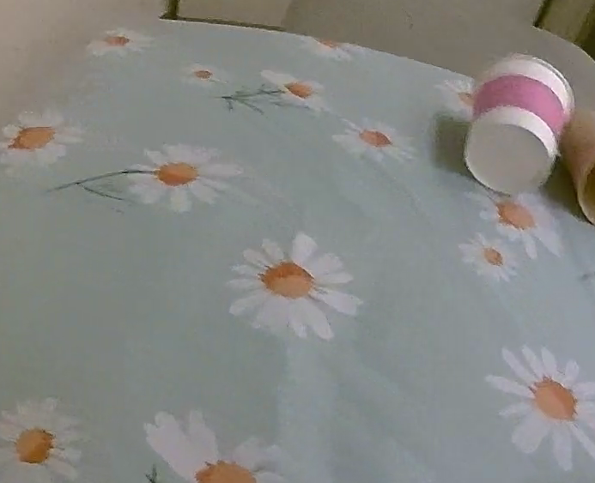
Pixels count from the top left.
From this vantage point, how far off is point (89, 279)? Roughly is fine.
About 0.23 metres

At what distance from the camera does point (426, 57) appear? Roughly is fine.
About 0.58 metres

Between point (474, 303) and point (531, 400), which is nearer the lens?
Point (531, 400)

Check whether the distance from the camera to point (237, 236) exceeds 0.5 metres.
No

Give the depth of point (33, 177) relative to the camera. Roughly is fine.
About 0.28 metres

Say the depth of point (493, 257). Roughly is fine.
About 0.28 metres

